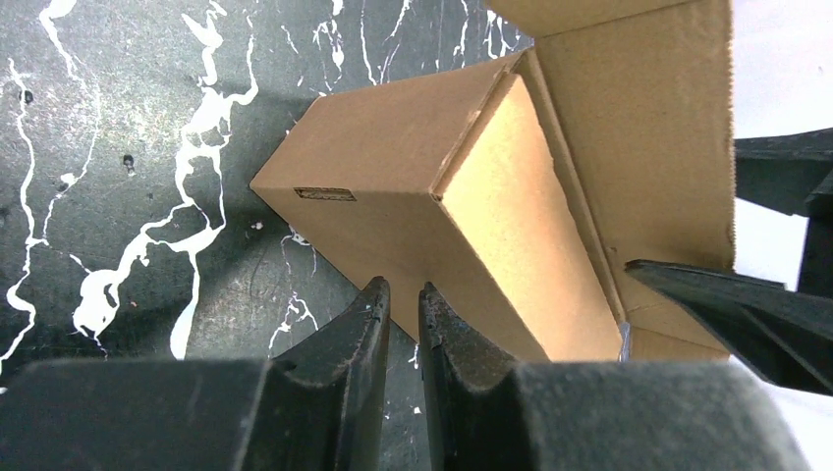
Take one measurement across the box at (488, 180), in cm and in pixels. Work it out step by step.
Physical size ≈ 16.0 cm
Opposite edges: (253, 180), (733, 180)
Apparent size = 733 − 253 = 480 px
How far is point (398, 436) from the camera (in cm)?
24.2
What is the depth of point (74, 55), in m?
0.120
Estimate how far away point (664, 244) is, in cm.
16.2
